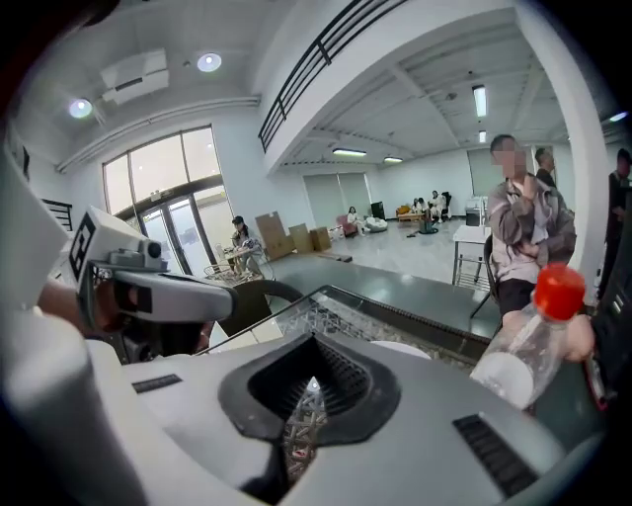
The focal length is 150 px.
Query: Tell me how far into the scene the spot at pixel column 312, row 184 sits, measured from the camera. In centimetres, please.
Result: 427.0 centimetres
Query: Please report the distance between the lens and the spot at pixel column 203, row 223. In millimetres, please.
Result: 3167 millimetres
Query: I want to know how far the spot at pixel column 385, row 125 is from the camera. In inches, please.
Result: 92.3 inches
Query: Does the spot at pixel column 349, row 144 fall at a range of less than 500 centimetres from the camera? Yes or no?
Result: Yes
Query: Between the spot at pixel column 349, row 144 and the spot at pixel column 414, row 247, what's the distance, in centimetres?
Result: 290.7 centimetres
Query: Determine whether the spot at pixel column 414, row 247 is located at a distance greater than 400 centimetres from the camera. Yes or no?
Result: No
